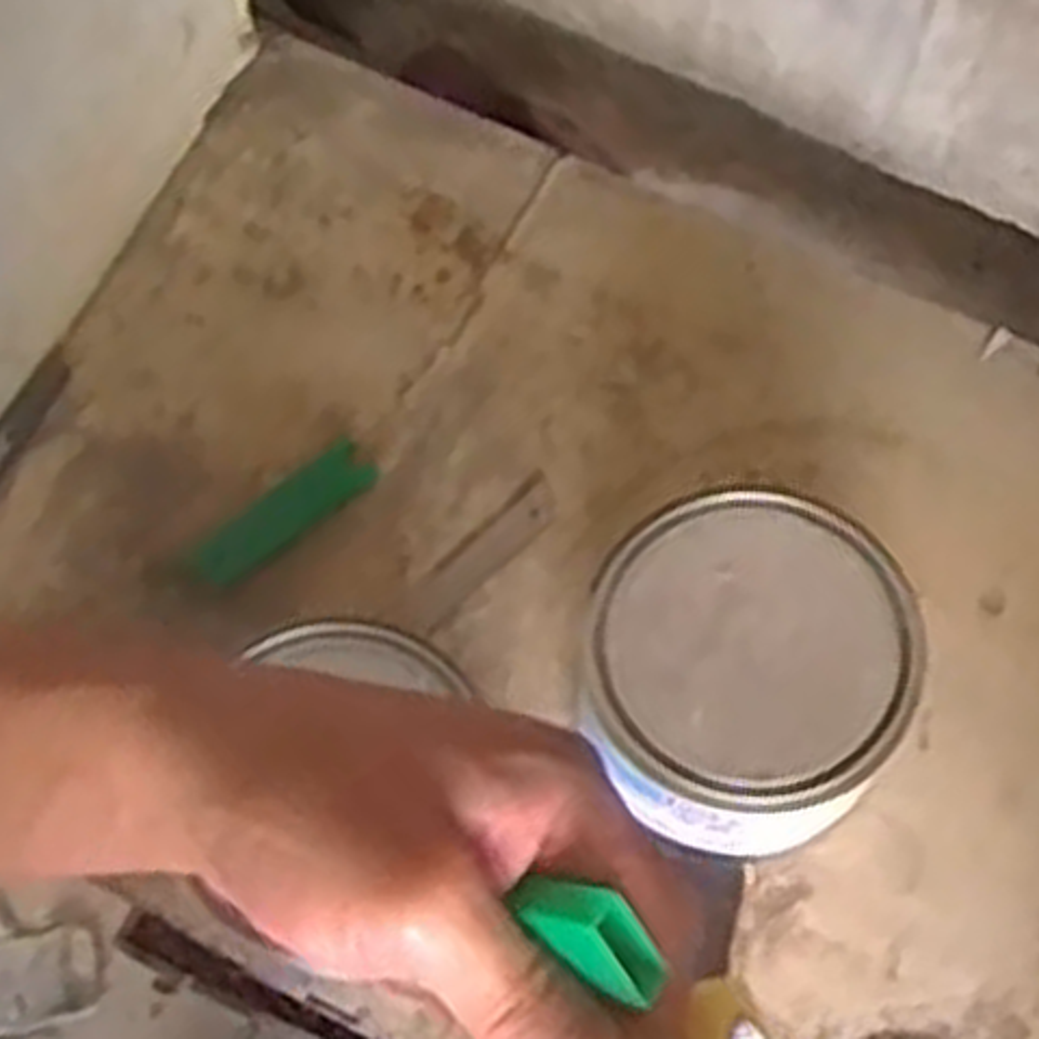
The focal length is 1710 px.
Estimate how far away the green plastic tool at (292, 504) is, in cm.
80.3
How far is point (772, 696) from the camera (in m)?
0.67
